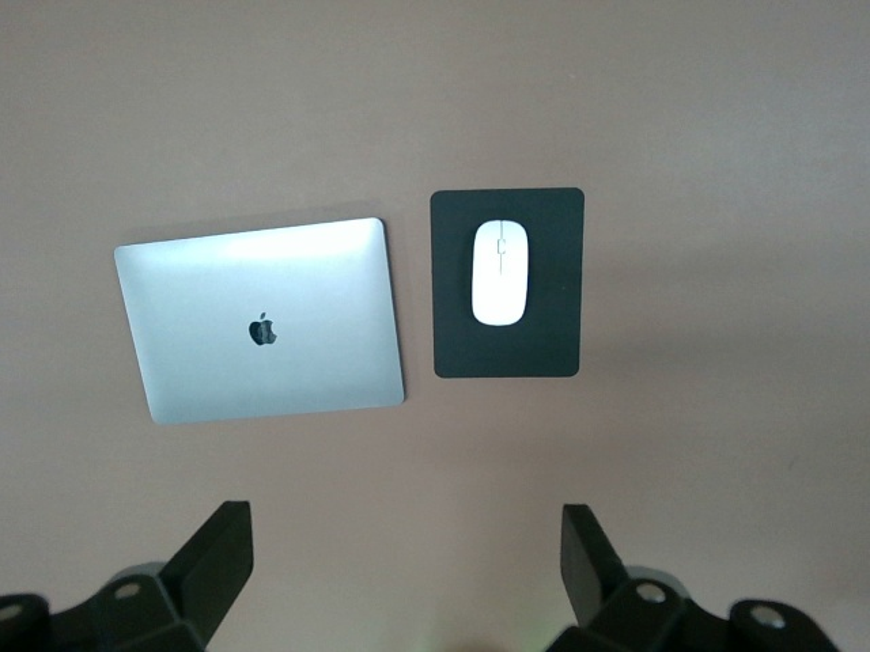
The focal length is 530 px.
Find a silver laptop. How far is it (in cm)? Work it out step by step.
Position in the image: (269, 322)
Edges: (133, 339), (393, 310)
Size in pixels = √((393 − 133)² + (339 − 310)²) = 262 px
Physical size ≈ 30.3 cm
Distance from the camera = focal length × physical size / size in pixels = 530 × 30.3 / 262 = 61.3 cm
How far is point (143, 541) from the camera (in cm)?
66.1
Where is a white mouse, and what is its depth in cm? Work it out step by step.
Position in the image: (499, 270)
Edges: (500, 220), (500, 325)
Size in pixels = 325 − 220 = 105 px
Physical size ≈ 11.1 cm
Distance from the camera = focal length × physical size / size in pixels = 530 × 11.1 / 105 = 56.0 cm
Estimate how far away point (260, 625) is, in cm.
68.2
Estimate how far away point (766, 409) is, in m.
0.602
